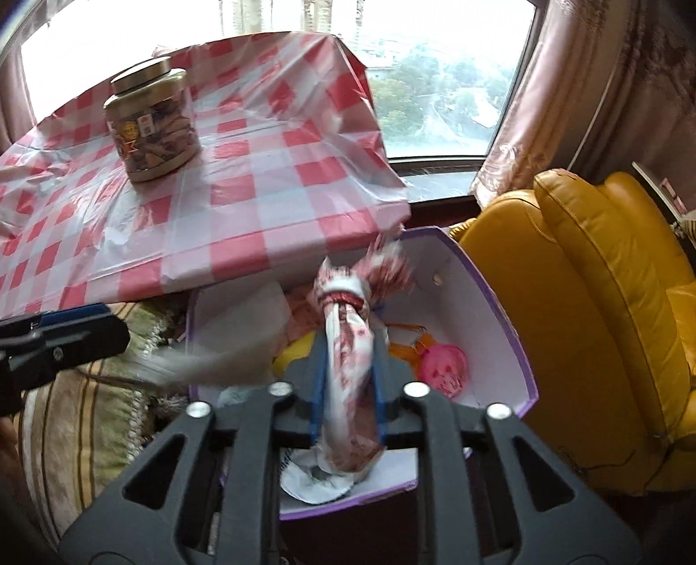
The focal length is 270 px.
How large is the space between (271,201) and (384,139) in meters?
1.08

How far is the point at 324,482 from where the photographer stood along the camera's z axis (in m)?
0.20

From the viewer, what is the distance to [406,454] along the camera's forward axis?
0.876 feet

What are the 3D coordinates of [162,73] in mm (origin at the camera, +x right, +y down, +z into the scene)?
(-249, -274, 214)

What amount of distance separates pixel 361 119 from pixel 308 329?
27.5cm

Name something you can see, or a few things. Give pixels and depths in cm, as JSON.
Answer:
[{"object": "purple-rimmed white box", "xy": [501, 311], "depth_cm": 26.0}, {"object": "red-patterned knotted scarf", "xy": [350, 338], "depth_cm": 10.4}, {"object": "pink toy", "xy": [443, 362], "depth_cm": 31.0}]

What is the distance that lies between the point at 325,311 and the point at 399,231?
19.5cm

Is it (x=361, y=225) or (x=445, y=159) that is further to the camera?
(x=445, y=159)

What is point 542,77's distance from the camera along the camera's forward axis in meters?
0.53

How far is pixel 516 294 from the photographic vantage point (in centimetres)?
48.9

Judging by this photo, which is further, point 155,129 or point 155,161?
point 155,161

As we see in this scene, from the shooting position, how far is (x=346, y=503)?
0.528ft

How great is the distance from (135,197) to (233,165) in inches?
6.06

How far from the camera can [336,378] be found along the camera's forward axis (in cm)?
9.5

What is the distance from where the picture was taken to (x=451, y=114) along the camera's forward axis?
1.09 meters

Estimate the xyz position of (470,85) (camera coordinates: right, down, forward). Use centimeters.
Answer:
(57.8, -91.9, 93.2)

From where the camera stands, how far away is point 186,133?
30.2 cm
